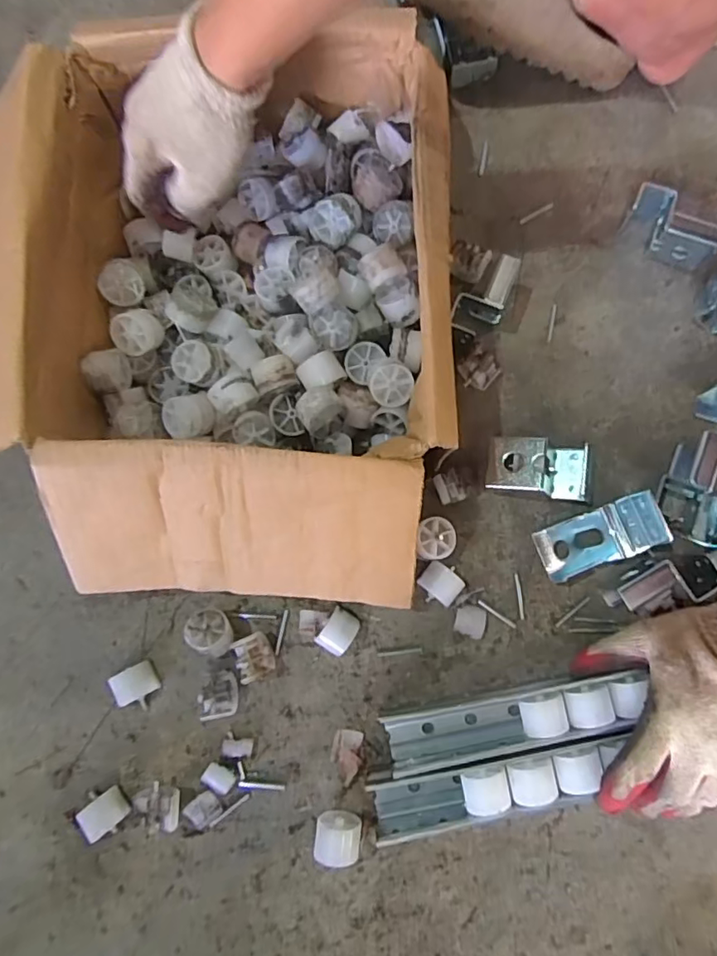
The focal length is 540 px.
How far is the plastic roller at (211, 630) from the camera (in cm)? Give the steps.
Edges: (182, 633), (234, 633)
True span ≈ 4.2 cm
Span in pixels = 234 - 182 = 52 px
Depth = focal length · true span / span in pixels = 540 · 4.2 / 52 = 43.6 cm
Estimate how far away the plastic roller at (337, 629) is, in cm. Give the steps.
Edges: (352, 612), (326, 652)
True span ≈ 3.9 cm
Span in pixels = √((352 - 326)² + (652 - 612)²) = 48 px
Depth = focal length · true span / span in pixels = 540 · 3.9 / 48 = 43.9 cm
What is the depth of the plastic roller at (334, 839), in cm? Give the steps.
Edges: (337, 810), (337, 869)
True span ≈ 4.6 cm
Span in pixels = 869 - 810 = 59 px
Depth = focal length · true span / span in pixels = 540 · 4.6 / 59 = 42.1 cm
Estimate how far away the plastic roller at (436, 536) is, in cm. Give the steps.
Edges: (437, 515), (437, 561)
True span ≈ 3.9 cm
Span in pixels = 561 - 515 = 46 px
Depth = focal length · true span / span in pixels = 540 · 3.9 / 46 = 45.8 cm
